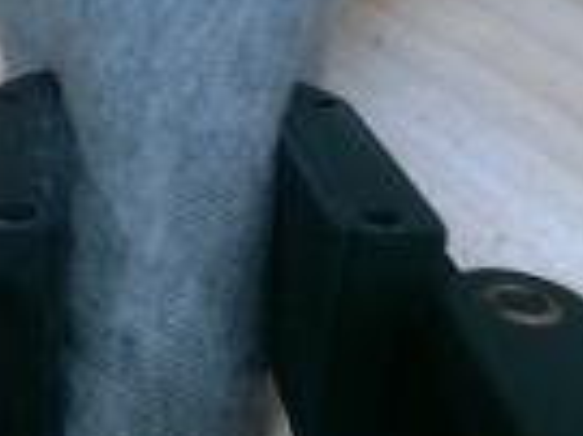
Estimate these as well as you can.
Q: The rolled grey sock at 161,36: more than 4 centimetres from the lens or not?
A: yes
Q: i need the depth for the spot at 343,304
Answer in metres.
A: 0.077 metres
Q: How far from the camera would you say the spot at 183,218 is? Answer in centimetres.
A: 8.5 centimetres
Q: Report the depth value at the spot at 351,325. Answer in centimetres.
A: 7.8 centimetres
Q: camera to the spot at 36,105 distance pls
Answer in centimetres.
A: 8.8 centimetres
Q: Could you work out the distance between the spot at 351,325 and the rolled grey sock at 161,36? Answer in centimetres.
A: 3.0 centimetres
